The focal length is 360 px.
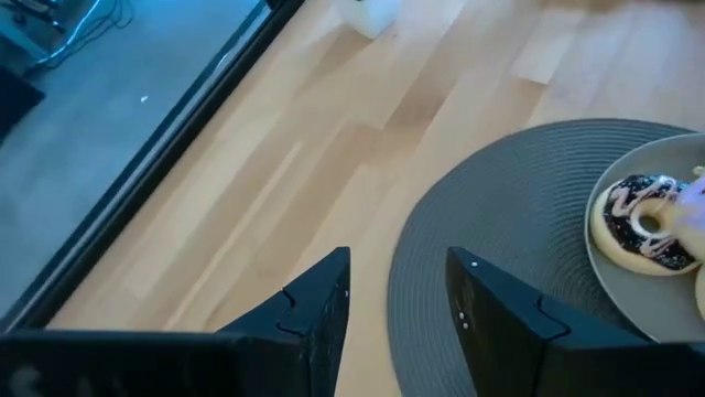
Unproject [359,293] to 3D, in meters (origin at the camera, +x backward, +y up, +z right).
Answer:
(-0.348, -0.089, 0.004)

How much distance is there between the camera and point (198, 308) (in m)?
0.39

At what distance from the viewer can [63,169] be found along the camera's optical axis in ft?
7.03

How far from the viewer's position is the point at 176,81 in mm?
2222

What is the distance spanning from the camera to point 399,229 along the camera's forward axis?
36.4 centimetres

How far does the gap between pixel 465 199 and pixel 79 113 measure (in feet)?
9.27

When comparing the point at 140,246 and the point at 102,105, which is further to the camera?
the point at 102,105

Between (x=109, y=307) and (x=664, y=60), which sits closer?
(x=664, y=60)

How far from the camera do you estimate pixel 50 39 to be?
2.71m

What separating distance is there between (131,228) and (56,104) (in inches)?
108.56

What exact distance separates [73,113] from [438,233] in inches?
113.22

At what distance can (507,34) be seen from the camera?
0.44 m

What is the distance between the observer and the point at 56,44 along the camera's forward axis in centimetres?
275.9

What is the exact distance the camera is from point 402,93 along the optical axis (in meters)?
0.44

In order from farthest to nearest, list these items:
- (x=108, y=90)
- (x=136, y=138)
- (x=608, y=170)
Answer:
(x=108, y=90) > (x=136, y=138) > (x=608, y=170)

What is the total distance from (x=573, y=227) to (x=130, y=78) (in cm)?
278.1

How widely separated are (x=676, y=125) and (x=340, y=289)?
409 mm

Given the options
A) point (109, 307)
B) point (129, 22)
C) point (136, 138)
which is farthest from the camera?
point (129, 22)

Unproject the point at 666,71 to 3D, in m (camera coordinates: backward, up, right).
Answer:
(-0.360, 0.134, 0.318)

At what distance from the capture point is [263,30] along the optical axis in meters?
0.56

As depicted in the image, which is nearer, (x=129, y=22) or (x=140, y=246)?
(x=140, y=246)

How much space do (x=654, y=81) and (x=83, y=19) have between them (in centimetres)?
377.8

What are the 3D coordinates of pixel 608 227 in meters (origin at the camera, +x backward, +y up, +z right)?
(-0.283, -0.020, 0.203)
